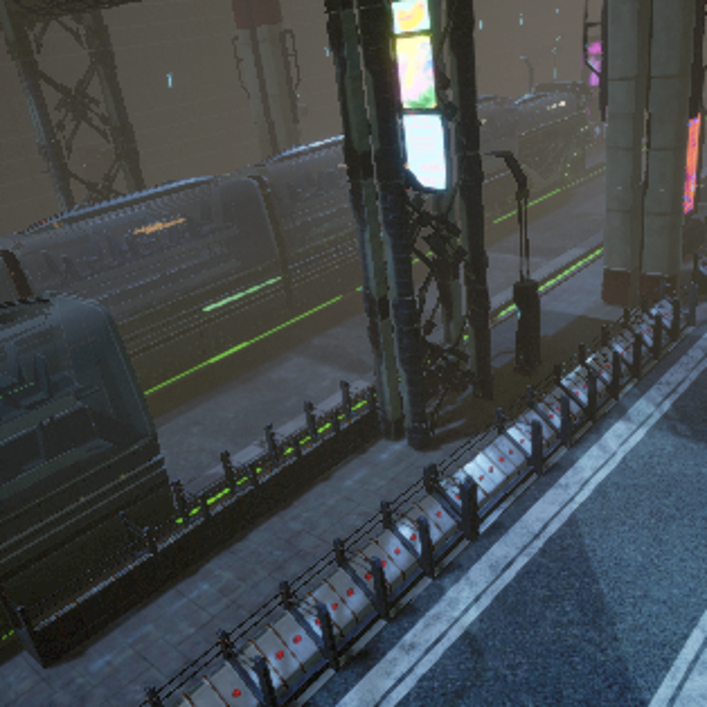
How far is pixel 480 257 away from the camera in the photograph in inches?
641

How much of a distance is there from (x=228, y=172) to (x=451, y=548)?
115 feet

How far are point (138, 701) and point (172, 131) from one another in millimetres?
34578

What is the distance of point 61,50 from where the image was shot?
34970 millimetres

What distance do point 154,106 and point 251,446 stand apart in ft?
91.1

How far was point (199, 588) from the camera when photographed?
13050 millimetres

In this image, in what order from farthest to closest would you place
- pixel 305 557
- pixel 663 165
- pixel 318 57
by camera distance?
pixel 318 57 → pixel 663 165 → pixel 305 557

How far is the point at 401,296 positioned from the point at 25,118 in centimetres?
2769

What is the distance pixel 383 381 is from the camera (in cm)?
1609

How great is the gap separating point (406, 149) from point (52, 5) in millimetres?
12375

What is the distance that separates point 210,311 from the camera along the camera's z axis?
22.5 meters

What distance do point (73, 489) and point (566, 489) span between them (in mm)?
9322

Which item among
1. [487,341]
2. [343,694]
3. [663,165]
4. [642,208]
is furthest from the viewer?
[642,208]

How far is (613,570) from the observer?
12.1 meters

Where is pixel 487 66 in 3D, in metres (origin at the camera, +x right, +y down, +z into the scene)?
(11.18, -23.83, 60.13)

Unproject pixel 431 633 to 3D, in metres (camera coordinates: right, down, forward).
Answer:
(1.24, 4.46, 11.36)

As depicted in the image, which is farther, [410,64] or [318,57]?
[318,57]

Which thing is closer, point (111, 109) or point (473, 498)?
point (473, 498)

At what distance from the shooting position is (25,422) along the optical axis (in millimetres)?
12215

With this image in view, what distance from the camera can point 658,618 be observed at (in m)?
11.0

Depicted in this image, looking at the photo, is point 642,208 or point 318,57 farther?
point 318,57

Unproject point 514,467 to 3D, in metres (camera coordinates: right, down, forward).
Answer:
(3.28, 2.32, 14.56)

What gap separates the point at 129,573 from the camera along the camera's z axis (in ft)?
41.5
